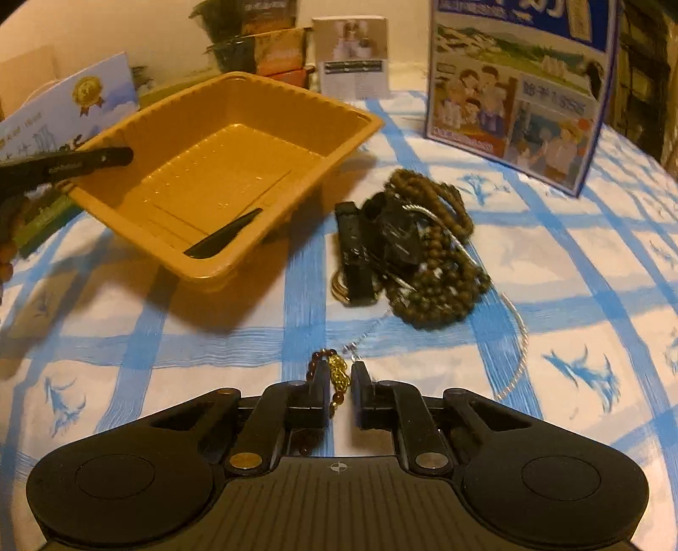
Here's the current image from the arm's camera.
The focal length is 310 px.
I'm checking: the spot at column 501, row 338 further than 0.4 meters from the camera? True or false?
false

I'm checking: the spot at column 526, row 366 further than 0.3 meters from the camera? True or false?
false

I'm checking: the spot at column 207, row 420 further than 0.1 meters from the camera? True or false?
false

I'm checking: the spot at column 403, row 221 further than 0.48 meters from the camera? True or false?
false

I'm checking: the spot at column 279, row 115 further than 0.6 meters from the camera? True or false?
false

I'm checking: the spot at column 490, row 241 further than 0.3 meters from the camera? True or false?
false

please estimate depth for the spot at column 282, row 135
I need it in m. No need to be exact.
I'd estimate 0.34 meters.

